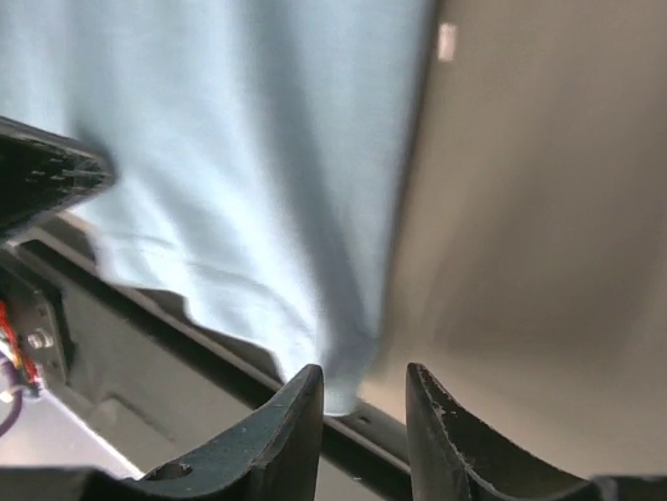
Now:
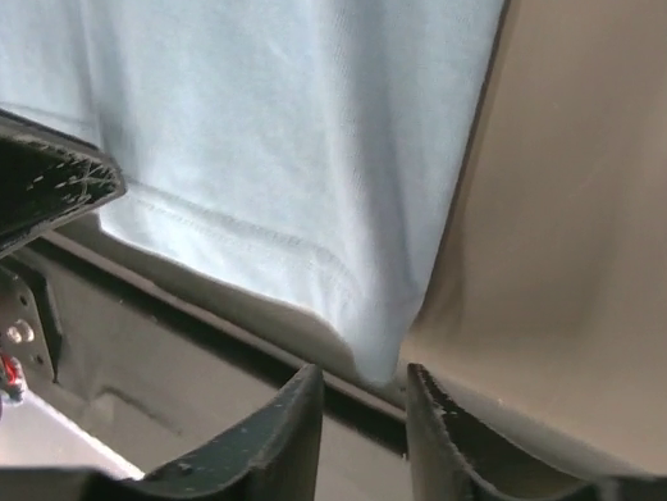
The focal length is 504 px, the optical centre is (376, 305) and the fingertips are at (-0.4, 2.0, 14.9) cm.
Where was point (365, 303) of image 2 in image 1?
[317, 346]
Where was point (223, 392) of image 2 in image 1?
[209, 408]
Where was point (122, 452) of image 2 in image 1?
[123, 452]
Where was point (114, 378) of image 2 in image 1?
[118, 386]
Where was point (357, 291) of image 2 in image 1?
[310, 335]
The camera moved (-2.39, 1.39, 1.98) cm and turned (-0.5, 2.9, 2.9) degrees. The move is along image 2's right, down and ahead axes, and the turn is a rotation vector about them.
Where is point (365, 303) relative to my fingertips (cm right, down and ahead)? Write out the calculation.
Match in image 1: (317, 346)
Lens distortion: small
Corrected for the turn = (317, 346) rotated by (0.5, -2.9, -2.9) degrees = (293, 345)
Parallax in x = 293 − 365 = -72 px
Pixels from centre = 293 − 376 = -83 px
Depth = (focal length × move right − pixels from centre × move ahead) / parallax = (504 × (-2.39) − (-83) × 1.98) / (-72) = (-1204.56 − (-164.34)) / (-72) = -1040.22 / (-72) = 14.4 cm
Right of the camera = (x − centre x) × depth / focal length = (365 − 376) × 14.4 / 504 = -0.3 cm
Down from the camera = (y − centre y) × depth / focal length = (303 − 305) × 14.4 / 504 = -0.1 cm
Offset = (right, down, depth) − fingertips = (-0.3, -0.1, 14.4) − (-0.4, 2.0, 14.9) = (0.1, -2.1, -0.5) cm
Between the fingers? maybe
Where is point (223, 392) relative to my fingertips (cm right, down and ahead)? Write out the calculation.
Match in image 1: (209, 408)
Lens distortion: small
Corrected for the turn = (209, 408) rotated by (0.5, -2.9, -2.9) degrees = (186, 414)
Parallax in x = 186 − 223 = -37 px
Pixels from centre = 186 − 376 = -190 px
Depth = (focal length × move right − pixels from centre × move ahead) / parallax = (504 × (-2.39) − (-190) × 1.98) / (-37) = (-1204.56 − (-376.2)) / (-37) = -828.36 / (-37) = 22.4 cm
Right of the camera = (x − centre x) × depth / focal length = (223 − 376) × 22.4 / 504 = -6.8 cm
Down from the camera = (y − centre y) × depth / focal length = (392 − 305) × 22.4 / 504 = 3.9 cm
Offset = (right, down, depth) − fingertips = (-6.8, 3.9, 22.4) − (-0.4, 2.0, 14.9) = (-6.4, 1.9, 7.5) cm
Between the fingers? no
